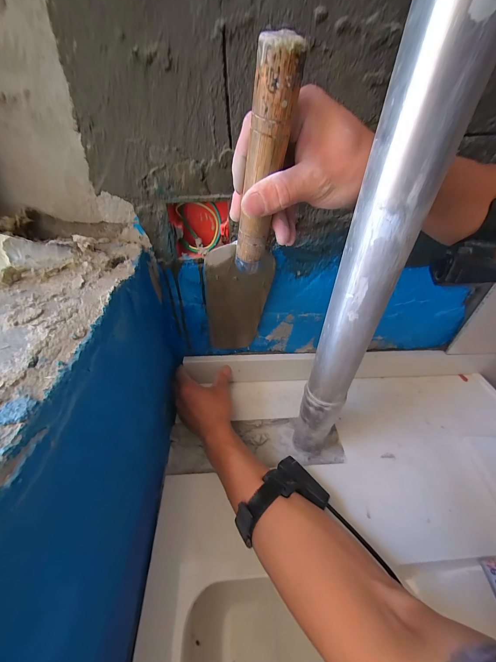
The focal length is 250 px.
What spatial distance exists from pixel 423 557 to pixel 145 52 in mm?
621

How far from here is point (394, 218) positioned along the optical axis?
176 millimetres

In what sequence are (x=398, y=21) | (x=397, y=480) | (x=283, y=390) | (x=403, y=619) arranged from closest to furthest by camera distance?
(x=403, y=619) < (x=398, y=21) < (x=397, y=480) < (x=283, y=390)

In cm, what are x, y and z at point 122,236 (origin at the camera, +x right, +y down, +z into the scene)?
(-16.5, -12.5, 33.5)

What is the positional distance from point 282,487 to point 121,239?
36.2 centimetres

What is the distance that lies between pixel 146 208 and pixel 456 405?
0.620 metres

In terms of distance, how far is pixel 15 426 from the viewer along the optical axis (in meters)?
0.144

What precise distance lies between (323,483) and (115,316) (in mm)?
356

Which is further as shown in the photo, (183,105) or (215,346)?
(215,346)

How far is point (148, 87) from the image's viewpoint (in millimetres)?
248

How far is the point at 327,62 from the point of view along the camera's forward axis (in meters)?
0.240

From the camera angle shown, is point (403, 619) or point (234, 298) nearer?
point (403, 619)

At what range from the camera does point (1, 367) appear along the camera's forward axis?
0.171 meters

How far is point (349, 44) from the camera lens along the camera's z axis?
0.773 ft

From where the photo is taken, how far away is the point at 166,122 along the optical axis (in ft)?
0.868

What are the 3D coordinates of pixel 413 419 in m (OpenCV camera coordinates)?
(0.298, 0.160, 0.449)

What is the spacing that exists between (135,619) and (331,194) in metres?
0.464

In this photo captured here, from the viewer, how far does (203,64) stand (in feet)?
0.792

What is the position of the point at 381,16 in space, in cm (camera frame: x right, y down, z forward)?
(12.0, -28.0, 22.5)

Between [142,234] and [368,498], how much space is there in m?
0.478

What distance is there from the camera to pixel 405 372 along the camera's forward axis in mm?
523

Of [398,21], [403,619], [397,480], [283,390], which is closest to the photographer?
[403,619]
